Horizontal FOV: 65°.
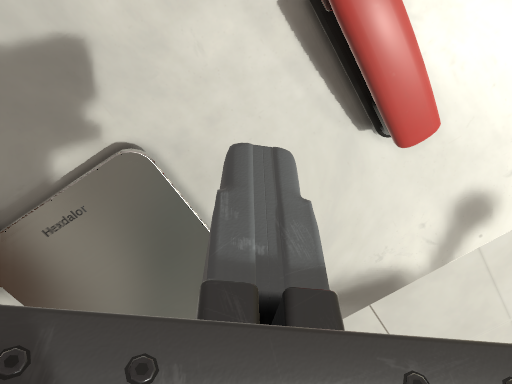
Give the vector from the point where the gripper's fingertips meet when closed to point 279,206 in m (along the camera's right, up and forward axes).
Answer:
(0.007, -0.004, -0.032)

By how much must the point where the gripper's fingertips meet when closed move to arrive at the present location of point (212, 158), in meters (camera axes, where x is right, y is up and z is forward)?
(-0.033, 0.026, 0.182)

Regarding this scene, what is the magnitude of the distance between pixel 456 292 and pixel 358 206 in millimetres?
1245

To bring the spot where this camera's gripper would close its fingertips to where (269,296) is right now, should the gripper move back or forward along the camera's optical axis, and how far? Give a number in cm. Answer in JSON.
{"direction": "back", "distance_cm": 5.0}

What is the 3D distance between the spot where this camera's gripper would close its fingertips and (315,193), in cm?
20.9

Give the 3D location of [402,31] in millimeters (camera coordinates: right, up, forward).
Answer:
(84, 92, 230)

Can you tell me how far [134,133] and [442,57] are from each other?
236 millimetres

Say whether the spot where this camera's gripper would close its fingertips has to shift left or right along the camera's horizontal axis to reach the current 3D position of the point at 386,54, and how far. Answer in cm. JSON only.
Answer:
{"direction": "right", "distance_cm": 7.8}

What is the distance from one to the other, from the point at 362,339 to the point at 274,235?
0.032 metres

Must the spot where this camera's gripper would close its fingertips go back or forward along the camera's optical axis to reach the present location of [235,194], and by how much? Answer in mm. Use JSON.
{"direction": "back", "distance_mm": 32}

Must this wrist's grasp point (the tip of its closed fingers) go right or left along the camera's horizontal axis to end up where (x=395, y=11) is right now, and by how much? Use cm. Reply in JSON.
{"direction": "right", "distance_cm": 8.0}

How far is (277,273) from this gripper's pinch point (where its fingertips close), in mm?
50

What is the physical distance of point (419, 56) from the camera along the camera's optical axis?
0.241 metres

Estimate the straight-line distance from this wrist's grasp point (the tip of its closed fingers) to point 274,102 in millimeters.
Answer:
181

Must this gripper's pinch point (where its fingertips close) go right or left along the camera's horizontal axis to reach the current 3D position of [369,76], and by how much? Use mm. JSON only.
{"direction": "right", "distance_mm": 71}

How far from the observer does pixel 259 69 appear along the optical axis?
0.944 ft

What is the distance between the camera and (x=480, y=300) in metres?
1.405

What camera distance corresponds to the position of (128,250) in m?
0.321

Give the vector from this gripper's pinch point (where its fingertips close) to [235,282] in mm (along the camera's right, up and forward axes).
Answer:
(-3, -18, -53)

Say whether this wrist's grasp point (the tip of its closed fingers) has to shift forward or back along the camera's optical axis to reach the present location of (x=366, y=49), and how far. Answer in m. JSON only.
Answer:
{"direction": "forward", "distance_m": 0.102}
